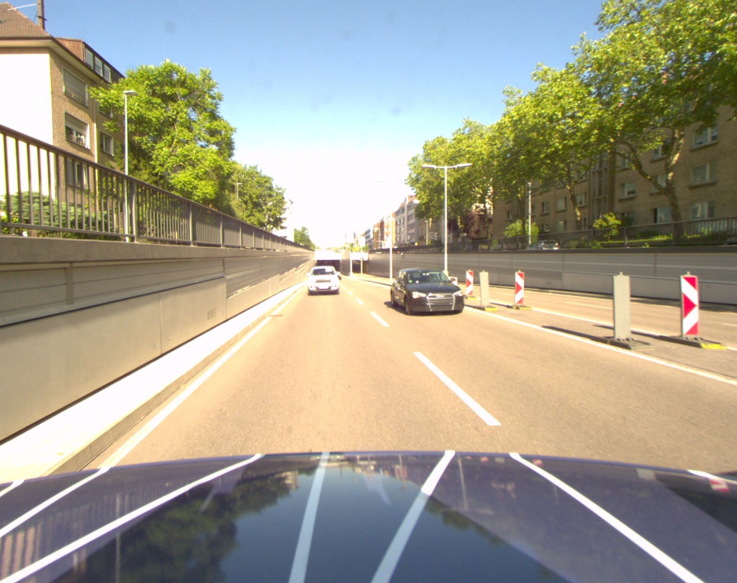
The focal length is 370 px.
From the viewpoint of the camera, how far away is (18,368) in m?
2.86

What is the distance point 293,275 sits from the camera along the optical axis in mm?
29600

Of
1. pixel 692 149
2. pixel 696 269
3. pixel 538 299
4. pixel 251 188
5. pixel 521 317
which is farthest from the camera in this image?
pixel 251 188

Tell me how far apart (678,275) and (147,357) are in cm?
1920

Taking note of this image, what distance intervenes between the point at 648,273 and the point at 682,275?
62.1 inches

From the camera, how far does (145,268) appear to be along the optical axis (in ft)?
16.0

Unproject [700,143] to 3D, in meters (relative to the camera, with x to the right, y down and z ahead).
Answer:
(24.49, -11.18, 29.99)

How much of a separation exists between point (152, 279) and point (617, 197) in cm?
4300

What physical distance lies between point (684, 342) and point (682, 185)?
3195 cm

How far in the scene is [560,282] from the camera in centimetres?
2353

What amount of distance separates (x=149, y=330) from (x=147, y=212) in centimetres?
197

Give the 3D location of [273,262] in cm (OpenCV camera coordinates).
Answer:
(-502, -151, 1852)

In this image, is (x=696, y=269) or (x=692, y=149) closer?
(x=696, y=269)

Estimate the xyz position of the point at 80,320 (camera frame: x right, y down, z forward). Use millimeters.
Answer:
(-3170, 324, 3696)

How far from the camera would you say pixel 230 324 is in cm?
992

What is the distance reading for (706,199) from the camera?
97.3 ft

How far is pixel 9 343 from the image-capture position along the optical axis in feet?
9.23

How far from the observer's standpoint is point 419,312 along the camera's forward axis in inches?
474

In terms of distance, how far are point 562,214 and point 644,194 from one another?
37.3 ft

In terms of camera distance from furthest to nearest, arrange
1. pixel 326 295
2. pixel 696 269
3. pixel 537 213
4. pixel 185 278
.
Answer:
pixel 537 213 → pixel 326 295 → pixel 696 269 → pixel 185 278

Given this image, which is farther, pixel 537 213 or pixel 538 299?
pixel 537 213

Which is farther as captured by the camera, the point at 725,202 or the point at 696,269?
the point at 725,202

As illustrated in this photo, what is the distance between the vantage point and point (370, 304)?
53.1 feet
